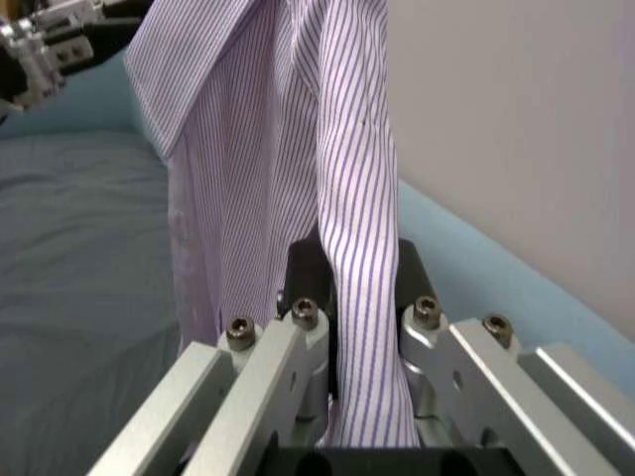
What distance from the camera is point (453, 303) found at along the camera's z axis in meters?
0.553

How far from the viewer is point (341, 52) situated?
0.119 meters

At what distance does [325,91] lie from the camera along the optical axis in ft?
0.399

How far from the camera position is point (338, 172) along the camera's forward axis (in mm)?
114

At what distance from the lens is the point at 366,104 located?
11.7 cm

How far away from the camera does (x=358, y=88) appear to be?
0.118 meters

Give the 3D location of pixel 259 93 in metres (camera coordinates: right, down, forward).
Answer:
(-0.029, -0.058, 0.169)

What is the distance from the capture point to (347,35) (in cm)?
12.0

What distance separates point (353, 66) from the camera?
118 millimetres

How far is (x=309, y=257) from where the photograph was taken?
116 mm
